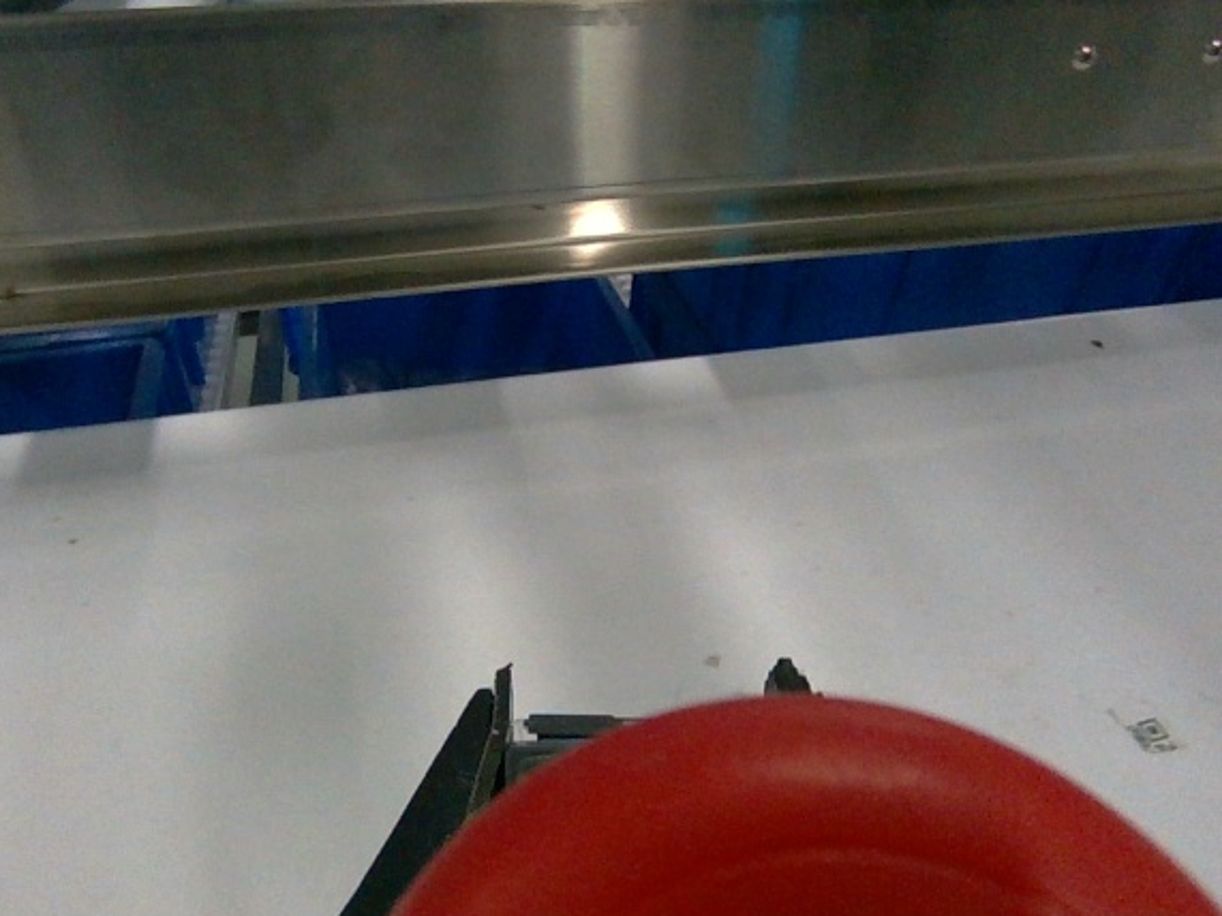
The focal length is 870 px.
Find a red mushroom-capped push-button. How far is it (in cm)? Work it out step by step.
Pixel: (795, 876)
Edges: (433, 859), (1171, 859)
Span in the image = 1171 − 433 = 738 px
Actual span ≈ 5.4 cm
Distance from the camera = focal length × actual span / span in the image = 870 × 5.4 / 738 = 6.4 cm
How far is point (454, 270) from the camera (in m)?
0.33
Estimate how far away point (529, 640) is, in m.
0.33
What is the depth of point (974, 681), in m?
0.32
